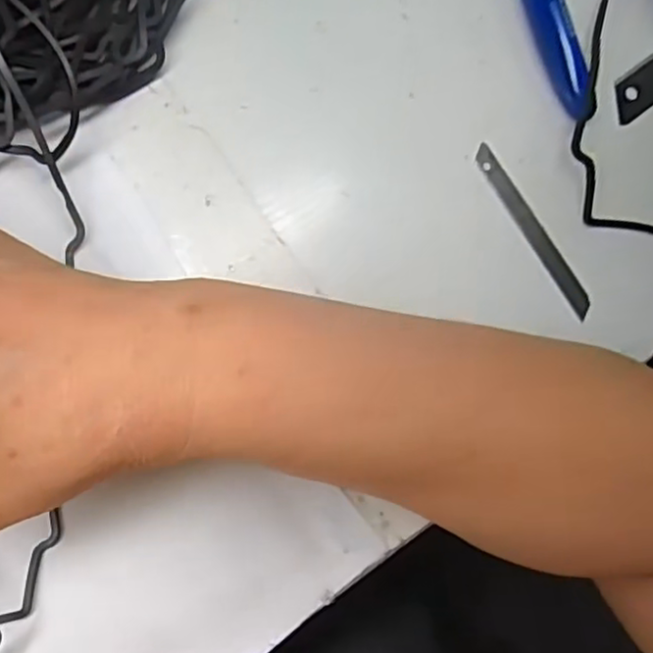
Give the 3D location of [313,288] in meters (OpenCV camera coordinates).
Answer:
(-0.008, -0.012, 0.253)

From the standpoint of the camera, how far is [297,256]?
0.254 m

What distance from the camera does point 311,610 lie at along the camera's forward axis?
22.6cm

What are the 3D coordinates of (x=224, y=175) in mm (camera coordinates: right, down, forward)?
(-41, -55, 251)

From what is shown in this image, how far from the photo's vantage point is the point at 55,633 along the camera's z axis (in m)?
0.195

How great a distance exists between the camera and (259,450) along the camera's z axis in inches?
6.37

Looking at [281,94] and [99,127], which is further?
[281,94]

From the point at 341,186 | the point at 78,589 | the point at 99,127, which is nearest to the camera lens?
the point at 78,589

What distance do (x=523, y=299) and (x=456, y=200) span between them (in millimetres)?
48

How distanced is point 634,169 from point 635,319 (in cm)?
6.0

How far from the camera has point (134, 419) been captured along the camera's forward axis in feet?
0.477

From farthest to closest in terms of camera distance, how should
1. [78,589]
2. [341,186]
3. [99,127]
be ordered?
[341,186], [99,127], [78,589]

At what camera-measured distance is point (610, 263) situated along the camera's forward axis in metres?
0.293

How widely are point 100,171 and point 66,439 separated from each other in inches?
5.00

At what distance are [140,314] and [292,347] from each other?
4.0 centimetres

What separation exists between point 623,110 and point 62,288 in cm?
25.0

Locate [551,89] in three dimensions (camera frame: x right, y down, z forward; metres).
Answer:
(0.082, -0.088, 0.295)

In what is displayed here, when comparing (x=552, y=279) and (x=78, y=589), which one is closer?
(x=78, y=589)

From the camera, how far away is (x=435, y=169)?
0.916 feet

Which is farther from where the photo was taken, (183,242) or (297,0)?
(297,0)

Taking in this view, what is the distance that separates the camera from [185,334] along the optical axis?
15.6cm

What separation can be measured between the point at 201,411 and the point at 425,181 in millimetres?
158

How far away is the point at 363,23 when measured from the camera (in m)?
0.280
